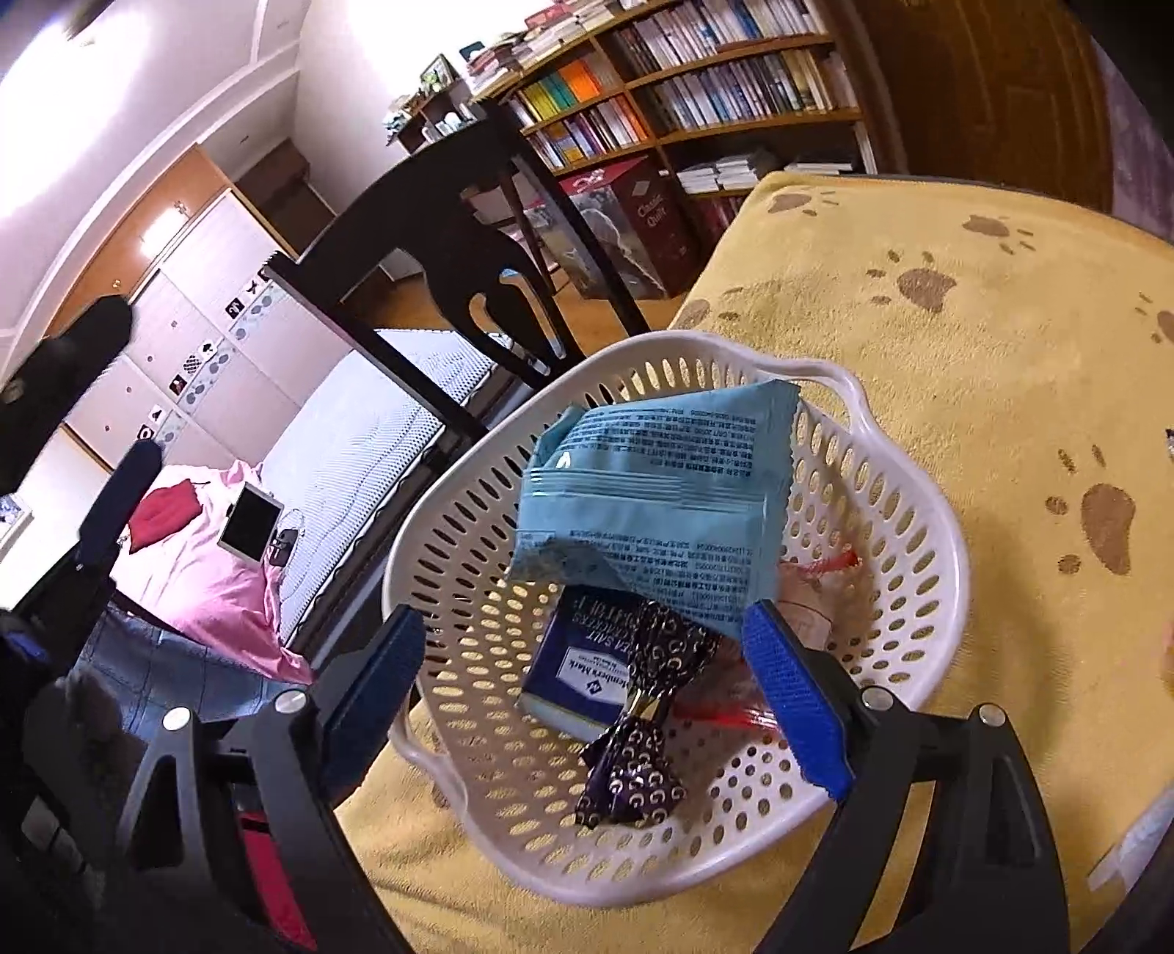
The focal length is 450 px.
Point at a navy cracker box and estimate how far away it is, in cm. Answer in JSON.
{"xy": [577, 680], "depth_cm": 15.3}
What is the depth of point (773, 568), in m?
0.126
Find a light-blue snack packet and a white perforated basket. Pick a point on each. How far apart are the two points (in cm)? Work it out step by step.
Light-blue snack packet: pixel (662, 498), depth ≈ 12.9 cm
White perforated basket: pixel (511, 776), depth ≈ 12.4 cm
Difference across the image ≈ 10.2 cm
Depth difference = 12.9 - 12.4 = 0.5 cm
Straight-line distance = sqrt(difference across the image^2 + depth difference^2) = sqrt(10.2^2 + 0.5^2) = 10.2 cm
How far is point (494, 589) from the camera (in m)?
0.191
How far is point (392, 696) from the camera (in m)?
0.081
